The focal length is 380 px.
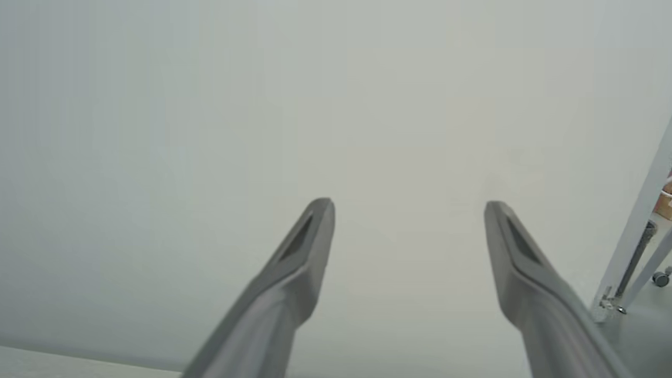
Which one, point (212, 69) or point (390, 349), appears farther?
point (390, 349)

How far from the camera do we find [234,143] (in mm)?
400

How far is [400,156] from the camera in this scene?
379mm

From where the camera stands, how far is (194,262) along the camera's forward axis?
0.448 m

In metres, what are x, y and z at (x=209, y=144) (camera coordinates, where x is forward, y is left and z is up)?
(0.402, 0.125, 0.045)

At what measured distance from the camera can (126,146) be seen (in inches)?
16.04

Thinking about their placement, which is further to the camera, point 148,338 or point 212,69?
point 148,338

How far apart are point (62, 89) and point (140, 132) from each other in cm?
8.0

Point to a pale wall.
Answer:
(211,53)

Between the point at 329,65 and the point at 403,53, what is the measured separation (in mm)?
70

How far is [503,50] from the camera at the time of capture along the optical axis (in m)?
0.328

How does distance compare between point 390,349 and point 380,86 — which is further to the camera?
point 390,349

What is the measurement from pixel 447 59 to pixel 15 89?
417mm

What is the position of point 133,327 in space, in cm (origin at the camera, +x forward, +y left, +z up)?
(49.3, 23.8, -16.4)

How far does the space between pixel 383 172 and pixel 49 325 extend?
45.0cm

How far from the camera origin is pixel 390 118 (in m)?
0.365

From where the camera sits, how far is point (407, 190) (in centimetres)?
39.5

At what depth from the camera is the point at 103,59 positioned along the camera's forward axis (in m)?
0.379
